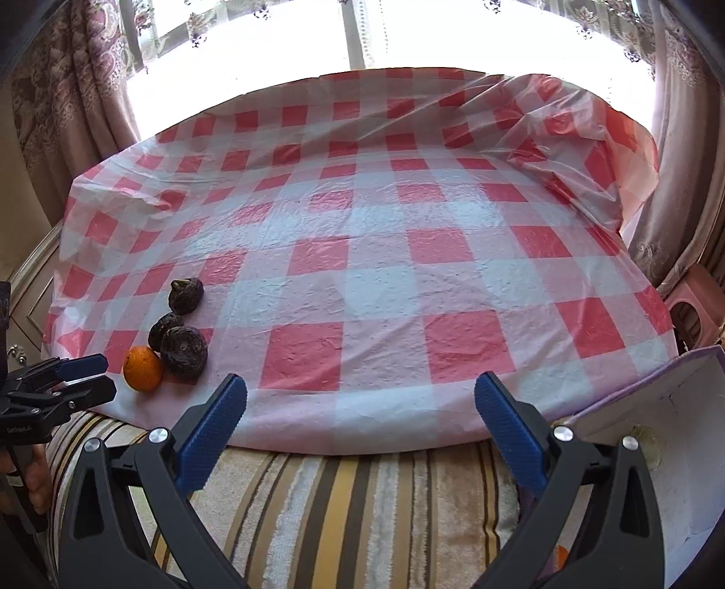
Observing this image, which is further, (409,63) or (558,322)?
(409,63)

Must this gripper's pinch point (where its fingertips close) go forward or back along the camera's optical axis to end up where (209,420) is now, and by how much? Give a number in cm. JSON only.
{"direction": "back", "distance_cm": 5.3}

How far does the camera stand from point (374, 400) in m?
0.159

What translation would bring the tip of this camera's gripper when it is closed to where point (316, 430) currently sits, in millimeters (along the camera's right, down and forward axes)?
(-27, 40, 19)

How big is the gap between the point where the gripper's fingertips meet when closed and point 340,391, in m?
0.046

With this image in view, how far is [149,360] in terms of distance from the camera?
171mm

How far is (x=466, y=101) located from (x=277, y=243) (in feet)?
1.510

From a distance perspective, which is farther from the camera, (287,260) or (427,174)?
(427,174)

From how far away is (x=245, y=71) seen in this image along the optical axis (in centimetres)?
48.4

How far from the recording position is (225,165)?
19.11 inches

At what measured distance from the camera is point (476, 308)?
19.7cm

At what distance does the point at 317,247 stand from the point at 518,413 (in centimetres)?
23.7

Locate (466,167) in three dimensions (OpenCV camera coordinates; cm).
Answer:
(16.4, -20.4, 38.3)

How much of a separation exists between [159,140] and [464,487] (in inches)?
32.94

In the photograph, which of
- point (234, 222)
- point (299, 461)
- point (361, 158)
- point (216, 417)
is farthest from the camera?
point (361, 158)

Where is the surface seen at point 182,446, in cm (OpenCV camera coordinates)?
(-5.2, 4.3, 6.0)

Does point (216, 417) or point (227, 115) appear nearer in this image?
point (216, 417)

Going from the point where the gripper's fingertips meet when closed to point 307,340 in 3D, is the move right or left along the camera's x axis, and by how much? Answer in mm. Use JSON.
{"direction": "left", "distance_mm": 40}

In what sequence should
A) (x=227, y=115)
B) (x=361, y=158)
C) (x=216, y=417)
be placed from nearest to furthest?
(x=216, y=417) < (x=361, y=158) < (x=227, y=115)

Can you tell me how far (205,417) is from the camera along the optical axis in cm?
7.5

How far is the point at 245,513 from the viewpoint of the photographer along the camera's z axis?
103mm

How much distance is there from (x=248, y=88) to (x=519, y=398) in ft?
2.602

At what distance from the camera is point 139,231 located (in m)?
0.383

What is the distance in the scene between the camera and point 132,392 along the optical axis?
0.176 m

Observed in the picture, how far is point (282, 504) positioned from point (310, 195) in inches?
13.96

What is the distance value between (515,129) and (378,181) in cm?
26.1

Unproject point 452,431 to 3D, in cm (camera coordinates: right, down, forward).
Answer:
(5.2, 7.6, 14.0)
